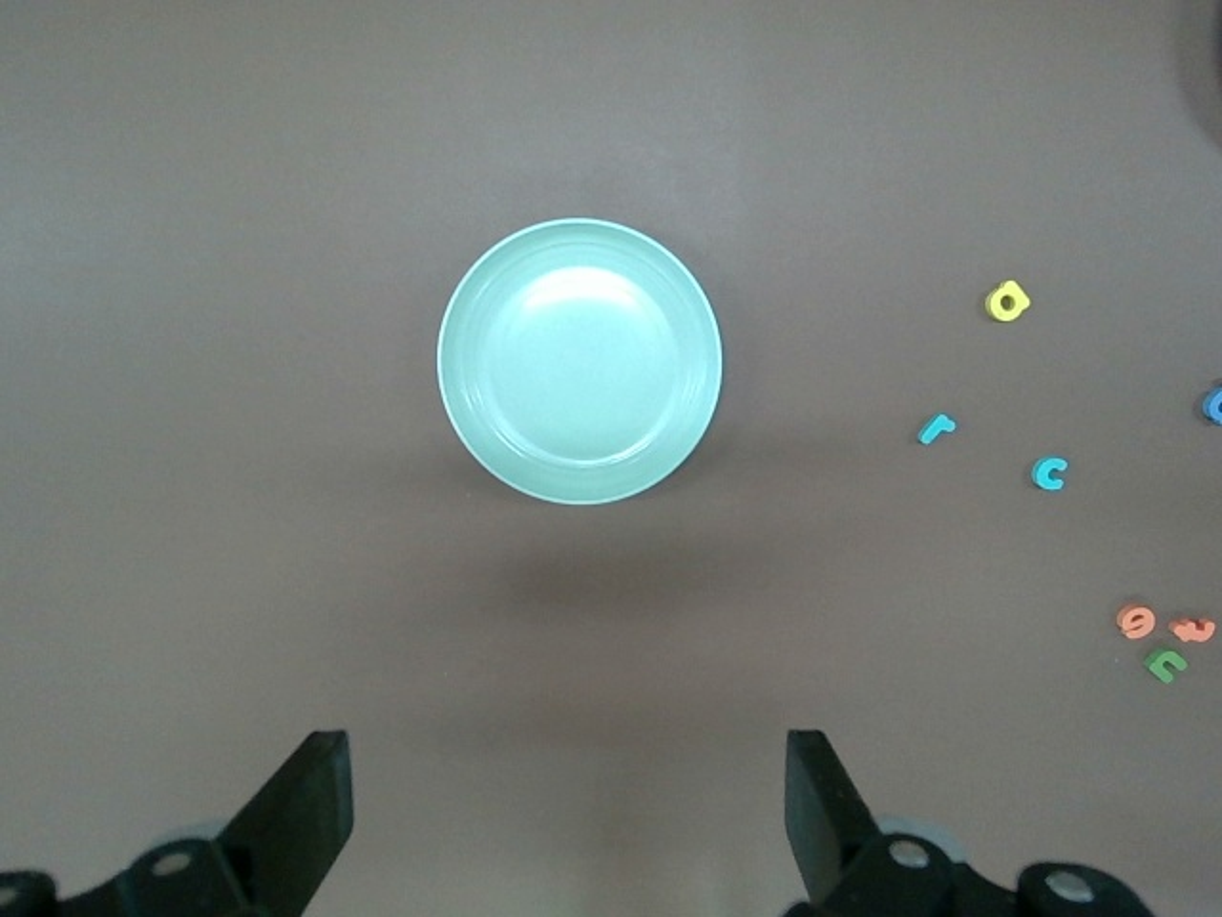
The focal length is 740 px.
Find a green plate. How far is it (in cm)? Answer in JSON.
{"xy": [579, 360], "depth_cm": 53.3}
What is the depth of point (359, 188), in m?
0.514
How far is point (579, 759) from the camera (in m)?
0.602
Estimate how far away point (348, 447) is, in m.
0.551
